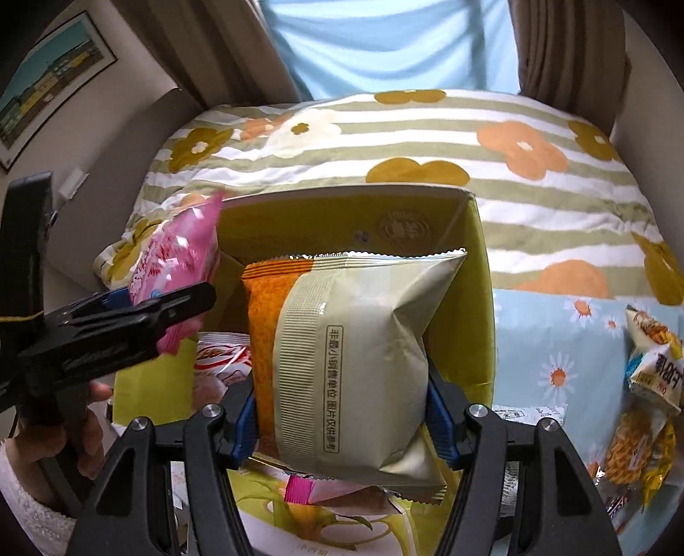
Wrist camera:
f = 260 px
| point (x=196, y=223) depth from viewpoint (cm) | 15.5 |
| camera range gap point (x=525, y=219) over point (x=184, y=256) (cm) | 31.8 |
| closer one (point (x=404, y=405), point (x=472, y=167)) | point (x=404, y=405) |
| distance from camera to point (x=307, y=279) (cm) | 9.6 |
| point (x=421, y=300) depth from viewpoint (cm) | 8.7 |
